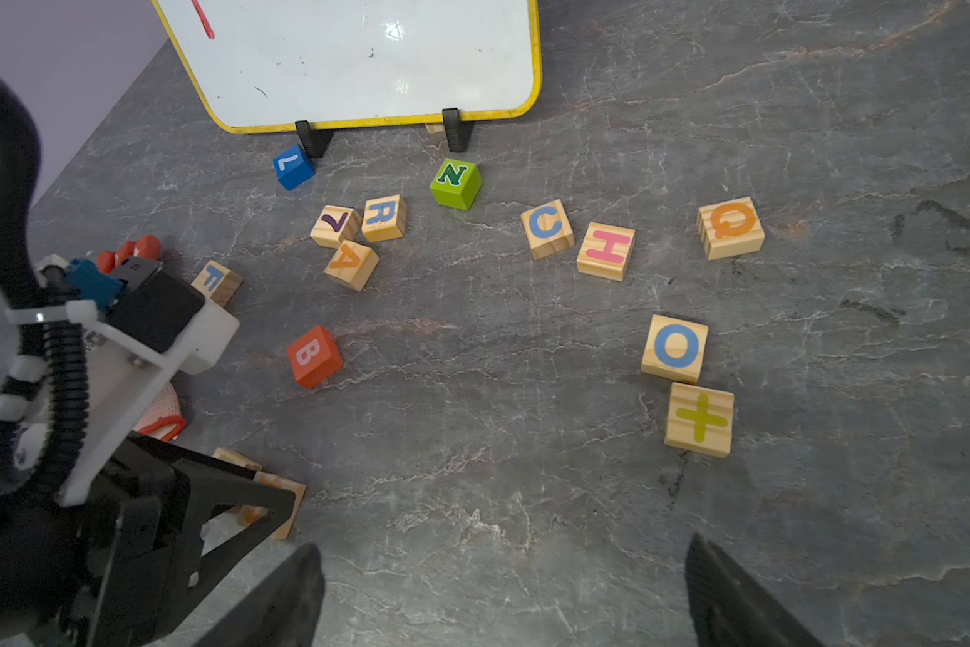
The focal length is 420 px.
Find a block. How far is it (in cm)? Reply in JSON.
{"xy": [702, 409], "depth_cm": 21.6}
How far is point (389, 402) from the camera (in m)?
0.278
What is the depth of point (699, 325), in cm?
23.5
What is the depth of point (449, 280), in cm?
30.7
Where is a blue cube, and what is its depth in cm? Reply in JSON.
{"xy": [293, 169], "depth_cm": 38.2}
